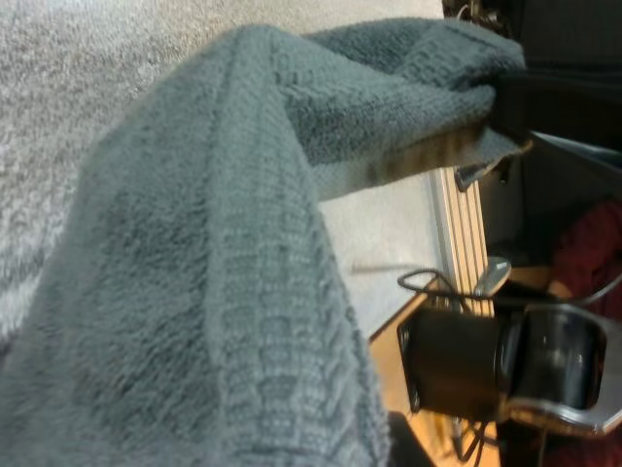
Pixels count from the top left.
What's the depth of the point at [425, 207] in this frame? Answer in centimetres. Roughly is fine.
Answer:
About 57 cm.
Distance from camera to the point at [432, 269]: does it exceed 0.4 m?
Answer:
yes
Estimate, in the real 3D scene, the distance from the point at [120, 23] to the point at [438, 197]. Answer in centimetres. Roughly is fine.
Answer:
approx 35 cm
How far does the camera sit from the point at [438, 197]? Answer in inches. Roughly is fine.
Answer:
Estimated at 22 in.
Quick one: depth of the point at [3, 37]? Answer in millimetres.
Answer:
That's 249 mm.
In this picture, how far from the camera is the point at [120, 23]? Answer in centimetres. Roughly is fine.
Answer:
Somewhere near 29 cm.
